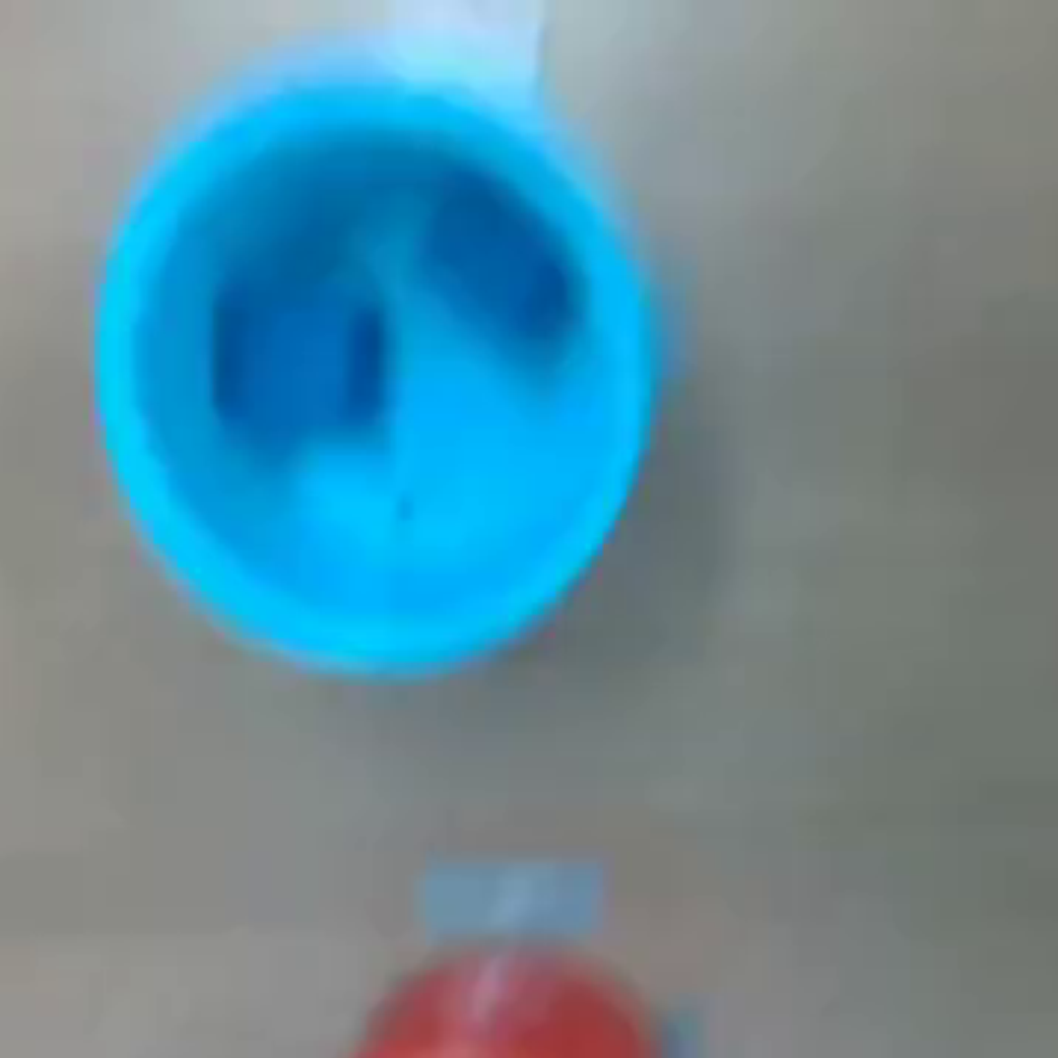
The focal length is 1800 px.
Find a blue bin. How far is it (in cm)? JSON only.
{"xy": [376, 326], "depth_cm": 38.4}
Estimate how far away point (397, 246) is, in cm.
37.8
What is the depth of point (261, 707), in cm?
42.0
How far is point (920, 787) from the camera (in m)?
0.417
